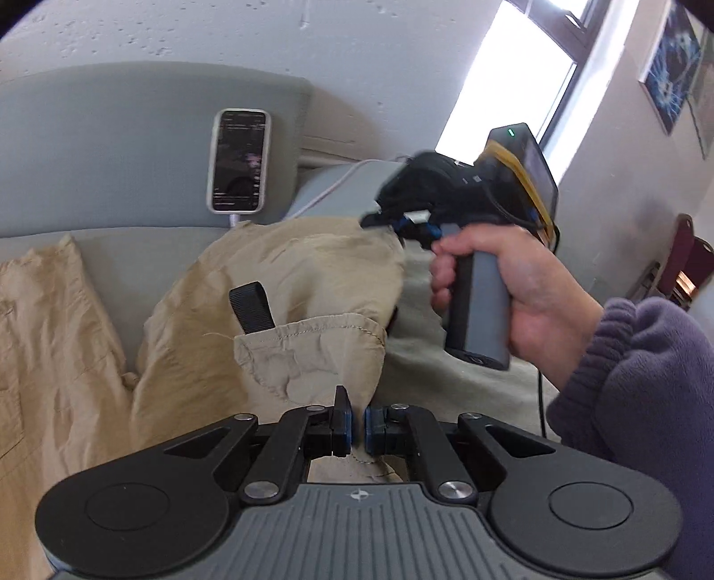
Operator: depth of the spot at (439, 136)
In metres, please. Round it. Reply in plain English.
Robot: Relative to the camera, the spot at (439, 136) sits at a depth of 0.70 metres.
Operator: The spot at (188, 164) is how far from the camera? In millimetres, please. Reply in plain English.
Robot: Looking through the camera, the spot at (188, 164) is about 416 millimetres away.
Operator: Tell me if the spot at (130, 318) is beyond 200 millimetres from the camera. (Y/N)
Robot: Y
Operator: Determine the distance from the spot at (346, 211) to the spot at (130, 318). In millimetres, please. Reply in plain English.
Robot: The spot at (346, 211) and the spot at (130, 318) sit about 313 millimetres from each other.
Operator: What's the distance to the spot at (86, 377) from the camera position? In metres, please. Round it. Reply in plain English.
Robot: The spot at (86, 377) has a depth from the camera of 0.20 metres.
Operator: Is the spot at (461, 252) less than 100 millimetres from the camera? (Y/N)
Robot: N
